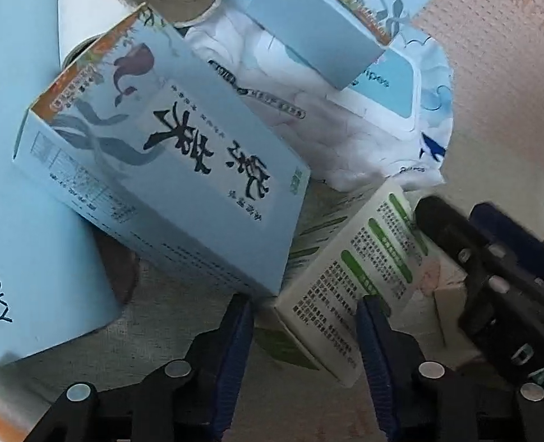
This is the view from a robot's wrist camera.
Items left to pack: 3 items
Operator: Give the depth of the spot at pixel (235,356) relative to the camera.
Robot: roughly 0.091 meters
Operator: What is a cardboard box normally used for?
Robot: Holding and protecting products
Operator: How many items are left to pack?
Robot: 3 items
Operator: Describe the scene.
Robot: Several small boxes and a crinkled white and blue packet lie close together on a grey-brown surface. A light blue box with dark lettering leans against a white and green one. Black gripper parts reach in from the bottom and right edges.
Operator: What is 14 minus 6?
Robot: 8
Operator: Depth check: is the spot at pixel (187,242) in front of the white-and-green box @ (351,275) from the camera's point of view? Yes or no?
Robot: yes
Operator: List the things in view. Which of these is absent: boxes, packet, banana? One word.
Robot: Banana
